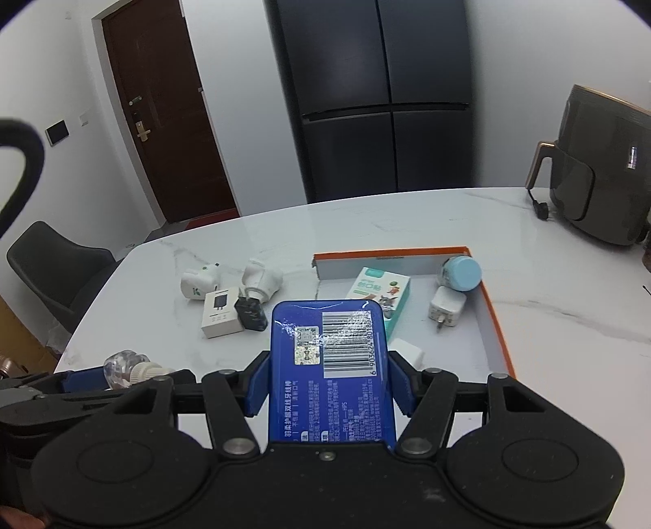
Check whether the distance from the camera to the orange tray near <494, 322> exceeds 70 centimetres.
no
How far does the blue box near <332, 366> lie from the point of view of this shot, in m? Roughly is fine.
about 0.13 metres
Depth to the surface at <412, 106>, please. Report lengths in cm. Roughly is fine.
about 118 centimetres
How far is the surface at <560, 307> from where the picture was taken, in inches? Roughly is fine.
about 14 inches
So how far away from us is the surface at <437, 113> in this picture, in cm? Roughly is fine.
about 118 centimetres
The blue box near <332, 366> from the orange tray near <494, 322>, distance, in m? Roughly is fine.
about 0.27 metres
